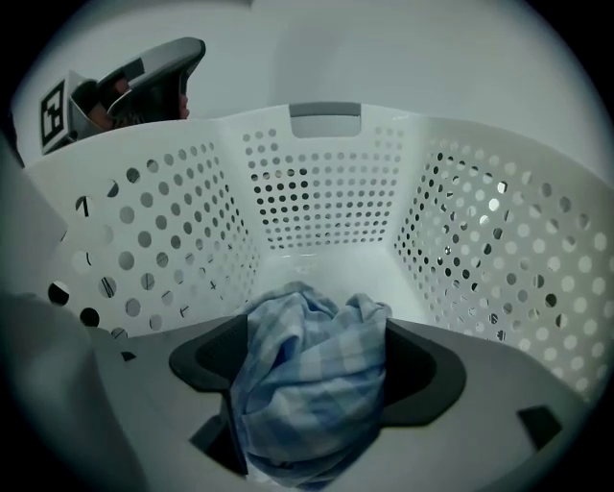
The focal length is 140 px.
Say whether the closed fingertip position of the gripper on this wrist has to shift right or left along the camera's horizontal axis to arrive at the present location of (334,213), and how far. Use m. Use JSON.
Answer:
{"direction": "right", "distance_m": 0.046}

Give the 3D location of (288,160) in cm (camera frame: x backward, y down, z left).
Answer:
(-16.4, -10.6, 2.5)

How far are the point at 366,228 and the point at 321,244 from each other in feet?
0.267

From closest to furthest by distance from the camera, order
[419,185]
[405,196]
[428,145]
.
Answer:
[428,145] < [419,185] < [405,196]

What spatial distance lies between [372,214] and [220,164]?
0.224 m

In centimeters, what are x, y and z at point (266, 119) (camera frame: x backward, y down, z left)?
(-12.9, -14.3, 4.8)

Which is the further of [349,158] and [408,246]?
[408,246]

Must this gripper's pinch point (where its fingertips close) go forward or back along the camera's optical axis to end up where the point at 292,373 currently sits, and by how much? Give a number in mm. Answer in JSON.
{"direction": "back", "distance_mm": 44}

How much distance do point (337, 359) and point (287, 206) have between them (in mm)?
187

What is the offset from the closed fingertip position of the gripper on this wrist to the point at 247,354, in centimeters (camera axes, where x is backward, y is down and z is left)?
(3.2, 1.4, 3.1)

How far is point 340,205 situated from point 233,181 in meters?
0.151

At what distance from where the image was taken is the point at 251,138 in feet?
0.467

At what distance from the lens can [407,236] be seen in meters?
0.208

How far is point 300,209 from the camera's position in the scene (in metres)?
0.208

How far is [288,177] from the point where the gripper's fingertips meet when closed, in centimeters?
16.1

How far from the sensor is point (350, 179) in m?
0.181

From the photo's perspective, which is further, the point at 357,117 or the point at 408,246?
the point at 408,246

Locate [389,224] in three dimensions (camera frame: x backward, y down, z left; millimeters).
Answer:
(-226, -38, -136)

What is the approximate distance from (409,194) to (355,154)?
106mm

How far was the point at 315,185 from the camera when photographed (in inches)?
7.33

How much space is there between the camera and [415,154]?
0.496 ft

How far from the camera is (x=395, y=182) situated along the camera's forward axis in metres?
0.181

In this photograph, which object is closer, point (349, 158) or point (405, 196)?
point (349, 158)

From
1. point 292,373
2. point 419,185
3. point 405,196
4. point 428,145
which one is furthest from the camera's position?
point 405,196

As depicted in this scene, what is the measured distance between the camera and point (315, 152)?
0.518ft

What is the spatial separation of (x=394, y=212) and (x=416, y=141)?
0.111 m

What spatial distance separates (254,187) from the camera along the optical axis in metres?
0.184
